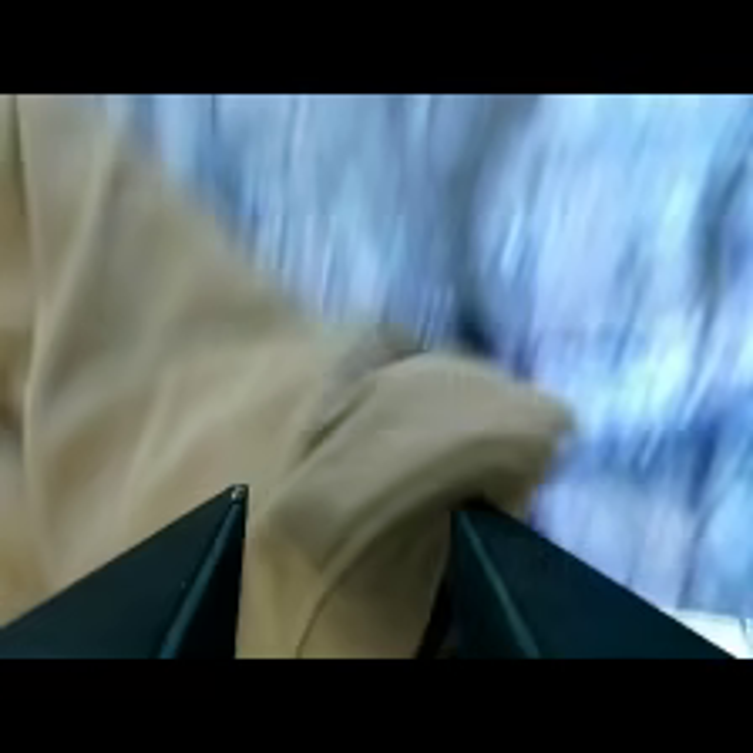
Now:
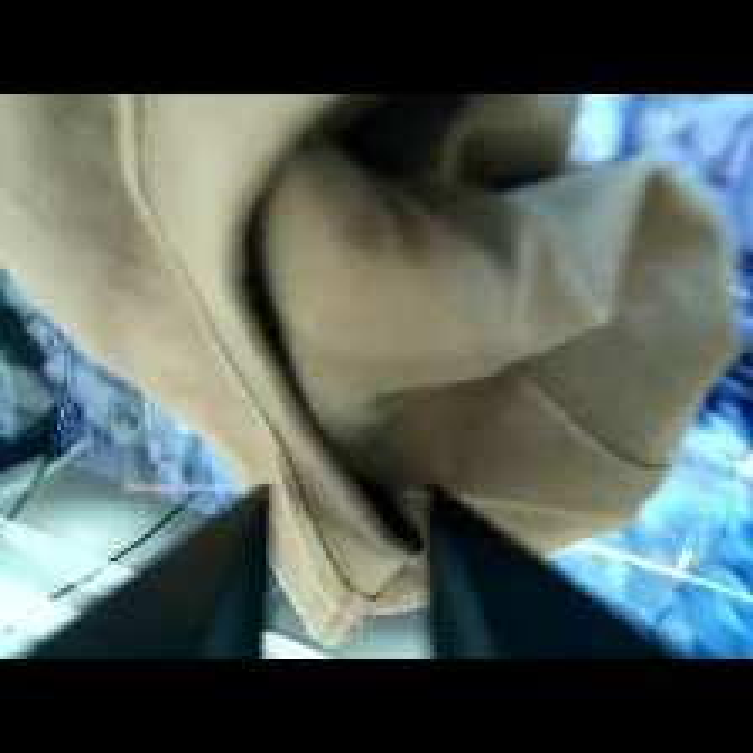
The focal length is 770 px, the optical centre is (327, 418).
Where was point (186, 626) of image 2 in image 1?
on the gripper
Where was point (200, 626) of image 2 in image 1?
on the gripper
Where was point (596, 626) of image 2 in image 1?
on the gripper
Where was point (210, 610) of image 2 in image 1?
on the gripper
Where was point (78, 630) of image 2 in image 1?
on the gripper
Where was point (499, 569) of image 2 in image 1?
on the gripper
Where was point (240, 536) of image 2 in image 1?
on the gripper
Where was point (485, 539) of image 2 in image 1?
on the gripper
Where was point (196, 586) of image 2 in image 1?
on the gripper
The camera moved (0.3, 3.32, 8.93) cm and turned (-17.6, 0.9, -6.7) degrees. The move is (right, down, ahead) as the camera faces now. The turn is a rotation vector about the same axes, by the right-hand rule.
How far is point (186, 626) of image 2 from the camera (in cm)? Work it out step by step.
Same point in image 1: it moves with the camera, so can't triangulate
Depth by eye ~ 10.4 cm
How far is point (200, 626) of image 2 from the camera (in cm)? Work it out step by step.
Same point in image 1: it moves with the camera, so can't triangulate
Depth by eye ~ 10.5 cm
